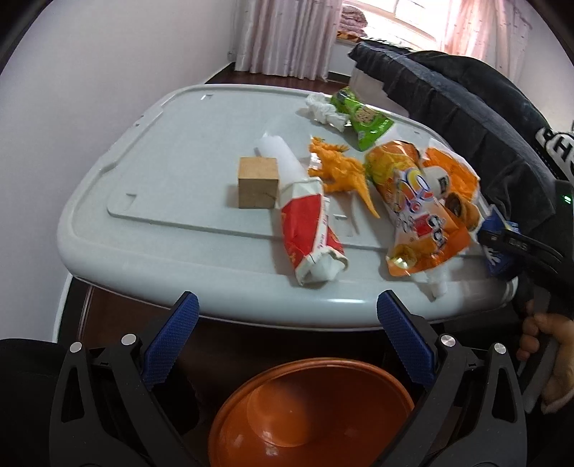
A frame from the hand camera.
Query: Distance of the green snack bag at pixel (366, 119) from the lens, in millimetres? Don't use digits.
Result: two hundred eighty-nine millimetres
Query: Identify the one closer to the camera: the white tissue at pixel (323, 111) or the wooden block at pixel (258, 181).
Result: the wooden block
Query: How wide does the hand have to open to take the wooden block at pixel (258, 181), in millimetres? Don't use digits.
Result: thirty-five millimetres
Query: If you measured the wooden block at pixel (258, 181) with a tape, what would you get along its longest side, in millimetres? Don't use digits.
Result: forty-nine millimetres
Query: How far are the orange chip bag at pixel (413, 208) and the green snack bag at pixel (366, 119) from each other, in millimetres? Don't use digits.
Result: one hundred ninety-three millimetres
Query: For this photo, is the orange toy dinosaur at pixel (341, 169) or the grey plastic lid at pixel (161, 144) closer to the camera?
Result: the orange toy dinosaur
